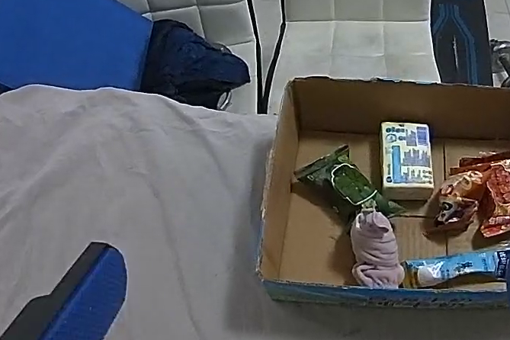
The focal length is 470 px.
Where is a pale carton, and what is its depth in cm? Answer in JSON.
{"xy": [406, 163], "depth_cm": 56.6}
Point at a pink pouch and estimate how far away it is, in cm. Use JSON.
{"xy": [376, 251], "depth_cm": 48.6}
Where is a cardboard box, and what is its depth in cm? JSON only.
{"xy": [280, 194], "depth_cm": 54.3}
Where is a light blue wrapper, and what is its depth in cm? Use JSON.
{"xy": [463, 267], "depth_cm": 49.4}
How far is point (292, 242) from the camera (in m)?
0.56
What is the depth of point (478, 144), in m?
0.63
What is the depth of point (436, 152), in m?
0.62
